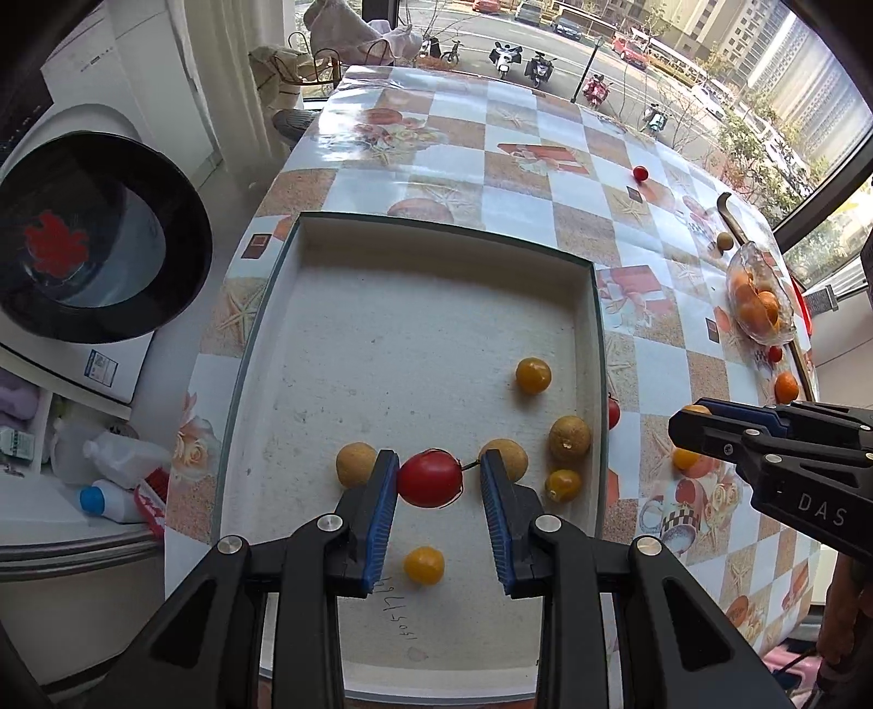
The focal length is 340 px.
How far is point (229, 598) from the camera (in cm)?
4.6
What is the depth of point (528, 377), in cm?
19.7
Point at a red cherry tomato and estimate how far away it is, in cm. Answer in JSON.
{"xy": [429, 478], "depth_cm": 11.0}
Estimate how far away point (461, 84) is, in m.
0.328
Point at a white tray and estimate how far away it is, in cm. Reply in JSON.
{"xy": [392, 333], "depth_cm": 21.2}
